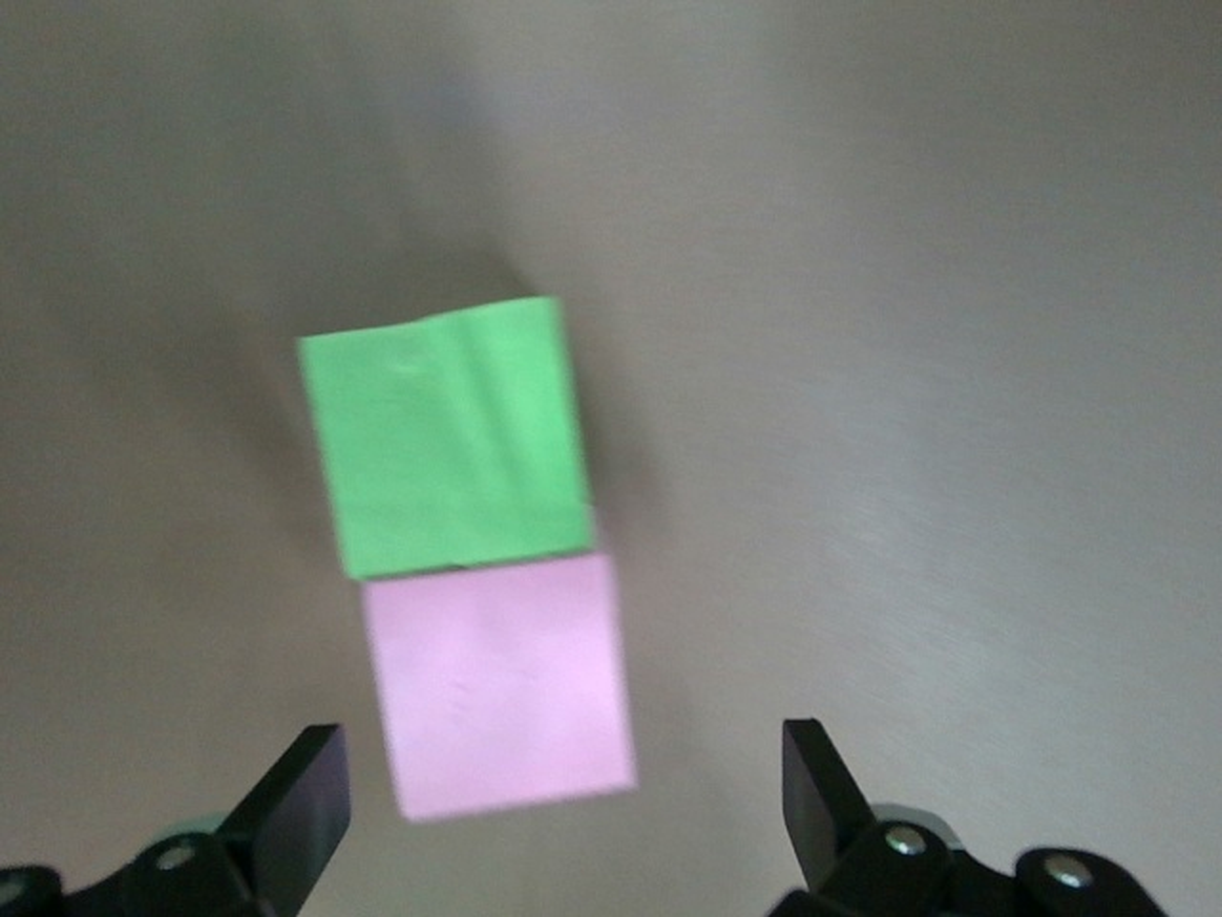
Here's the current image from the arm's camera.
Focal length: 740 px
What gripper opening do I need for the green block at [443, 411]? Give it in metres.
0.060

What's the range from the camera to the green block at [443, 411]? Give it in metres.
0.171

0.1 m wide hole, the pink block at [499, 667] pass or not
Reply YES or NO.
YES

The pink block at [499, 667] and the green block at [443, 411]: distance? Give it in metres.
0.065

